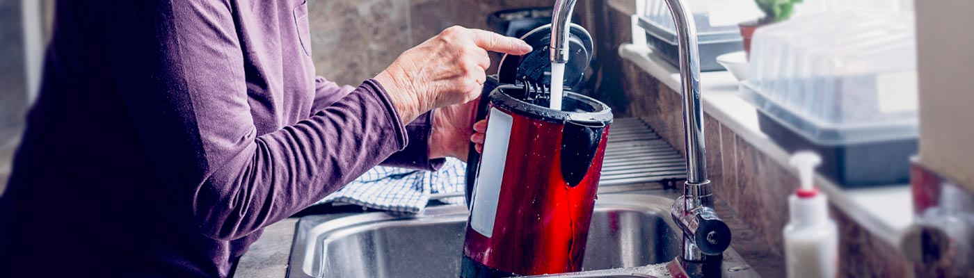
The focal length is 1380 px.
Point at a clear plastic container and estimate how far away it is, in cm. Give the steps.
Pixel: (840, 92)
Edge pixels: (773, 24), (908, 160)
Size in the image = sqrt((908 - 773)^2 + (160 - 24)^2) = 192 px
Real size ≈ 23.6 cm
Depth = focal length * real size / size in the image = 1380 * 23.6 / 192 = 169.6 cm
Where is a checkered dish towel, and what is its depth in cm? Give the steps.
Pixel: (402, 187)
Edge pixels: (316, 202), (462, 179)
Size in the image = sqrt((462 - 316)^2 + (202 - 179)^2) = 148 px
Real size ≈ 28.6 cm
Depth = focal length * real size / size in the image = 1380 * 28.6 / 148 = 266.7 cm
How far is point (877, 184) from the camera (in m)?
1.66
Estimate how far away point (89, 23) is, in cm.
191.8
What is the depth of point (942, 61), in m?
1.58
